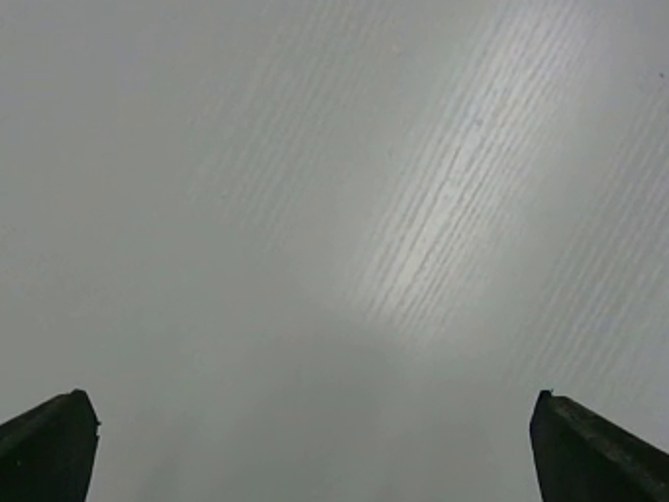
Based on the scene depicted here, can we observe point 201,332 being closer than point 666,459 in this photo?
No

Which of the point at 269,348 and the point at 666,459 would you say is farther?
the point at 269,348

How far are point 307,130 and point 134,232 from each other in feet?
0.302

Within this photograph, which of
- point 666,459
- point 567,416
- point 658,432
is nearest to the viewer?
point 666,459

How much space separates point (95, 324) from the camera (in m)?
0.353

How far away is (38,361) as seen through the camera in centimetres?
35.2

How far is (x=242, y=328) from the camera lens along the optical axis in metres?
0.349

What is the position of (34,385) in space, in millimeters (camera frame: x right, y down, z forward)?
(-138, 62, 351)

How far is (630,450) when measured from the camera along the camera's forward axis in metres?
0.106

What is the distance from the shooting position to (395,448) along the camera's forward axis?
340 millimetres

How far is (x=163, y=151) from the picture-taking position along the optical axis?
0.360 metres

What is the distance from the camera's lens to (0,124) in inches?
14.38

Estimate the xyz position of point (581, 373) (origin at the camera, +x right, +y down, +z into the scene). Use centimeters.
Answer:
(11.1, 5.5, 34.0)

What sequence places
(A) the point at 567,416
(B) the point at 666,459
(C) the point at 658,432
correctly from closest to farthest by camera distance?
(B) the point at 666,459 → (A) the point at 567,416 → (C) the point at 658,432

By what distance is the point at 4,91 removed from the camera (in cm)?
36.7

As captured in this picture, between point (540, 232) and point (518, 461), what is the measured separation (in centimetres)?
10.4

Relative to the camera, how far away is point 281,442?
0.343 m

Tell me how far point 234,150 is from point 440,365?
13.6cm

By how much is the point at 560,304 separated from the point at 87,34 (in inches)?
9.90

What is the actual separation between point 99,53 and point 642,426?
302 mm

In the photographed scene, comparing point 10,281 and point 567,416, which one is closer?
point 567,416

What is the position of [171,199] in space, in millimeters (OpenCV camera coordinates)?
(-75, -23, 358)

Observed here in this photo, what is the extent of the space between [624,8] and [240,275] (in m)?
0.214
